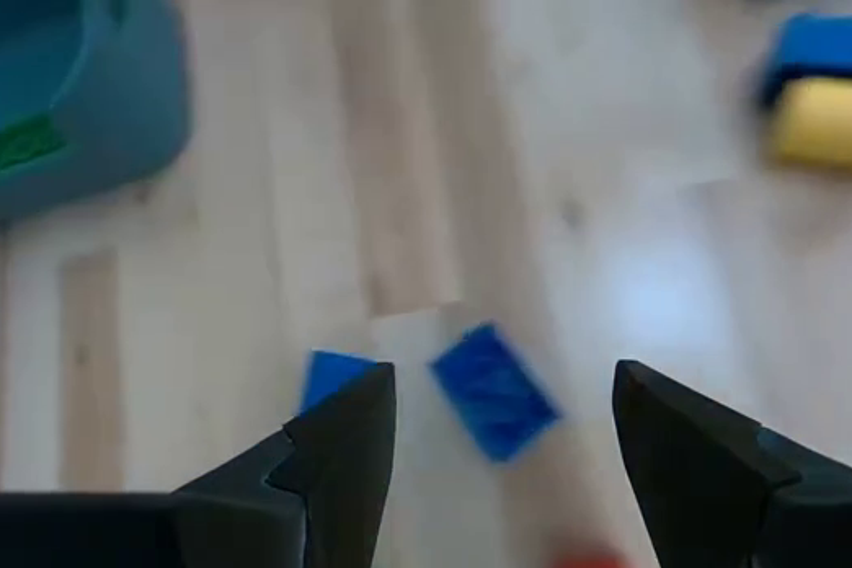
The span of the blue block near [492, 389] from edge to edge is 3.2 cm.
